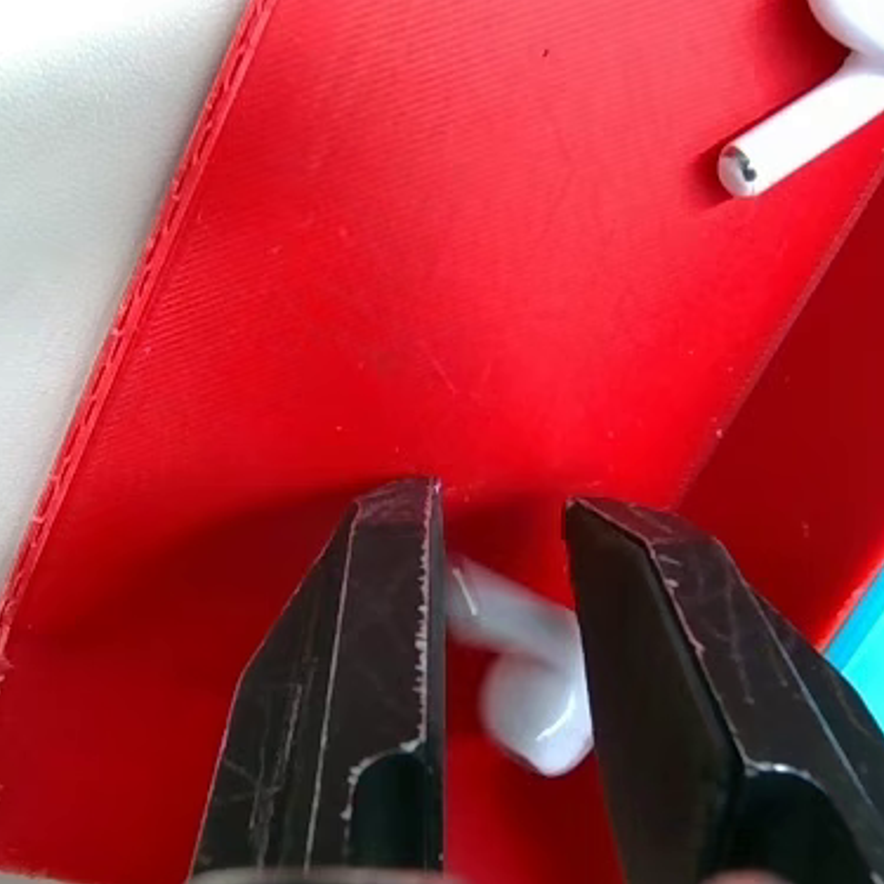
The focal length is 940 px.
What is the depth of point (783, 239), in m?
0.103
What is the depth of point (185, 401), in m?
0.096
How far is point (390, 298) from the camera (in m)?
0.098
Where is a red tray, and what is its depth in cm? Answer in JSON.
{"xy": [404, 253], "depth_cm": 9.7}
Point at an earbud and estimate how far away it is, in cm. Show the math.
Position in the image: (524, 696)
Edge pixels: (498, 575), (561, 773)
Apparent size = √((561 − 498)² + (773 − 575)²) = 208 px
Actual size ≈ 2.3 cm
Depth = focal length × actual size / apparent size = 940 × 2.3 / 208 = 10.4 cm
